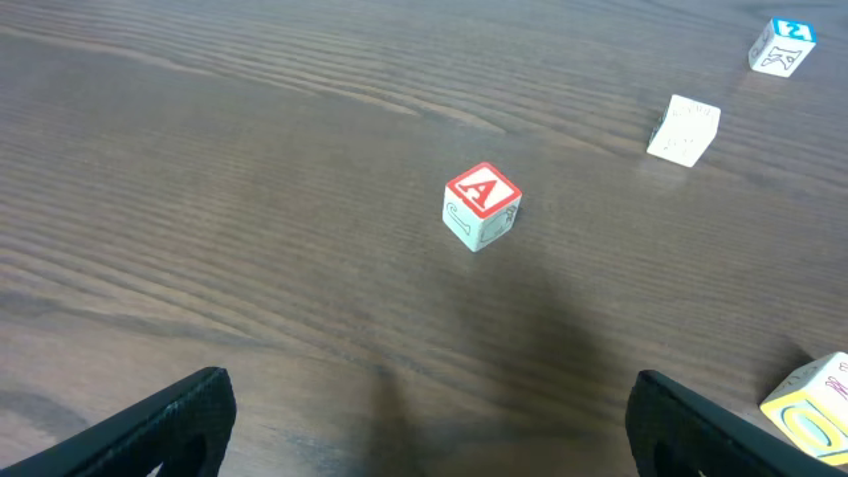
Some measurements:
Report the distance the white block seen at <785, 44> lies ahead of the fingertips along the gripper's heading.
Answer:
Looks like 291 millimetres.
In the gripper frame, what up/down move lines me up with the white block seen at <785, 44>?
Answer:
It's 63 millimetres up in the gripper's frame.
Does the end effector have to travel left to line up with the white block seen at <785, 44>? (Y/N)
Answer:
N
